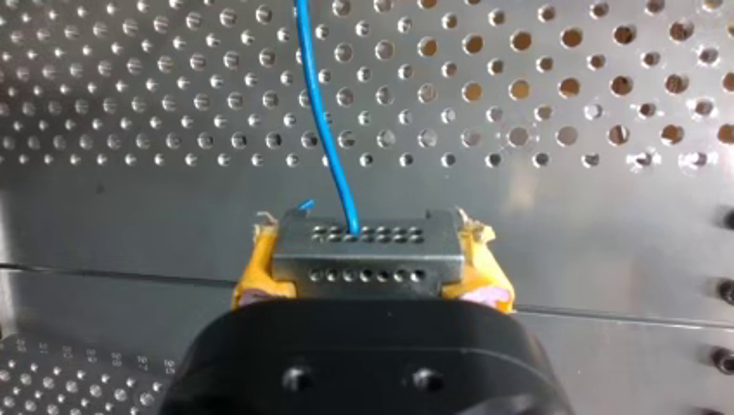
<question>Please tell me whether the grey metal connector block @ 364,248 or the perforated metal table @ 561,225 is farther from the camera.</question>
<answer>The farther one is the perforated metal table.</answer>
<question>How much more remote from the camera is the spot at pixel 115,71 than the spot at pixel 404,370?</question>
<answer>Roughly 21.0cm.</answer>
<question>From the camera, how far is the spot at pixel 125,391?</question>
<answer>About 33.3cm.</answer>
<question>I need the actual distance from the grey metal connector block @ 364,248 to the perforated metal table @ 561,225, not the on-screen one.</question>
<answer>About 14.2cm, straight-line.</answer>
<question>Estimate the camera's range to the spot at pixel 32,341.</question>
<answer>It's roughly 35.0cm from the lens.</answer>
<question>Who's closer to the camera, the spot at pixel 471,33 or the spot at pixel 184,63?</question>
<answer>The spot at pixel 471,33.</answer>
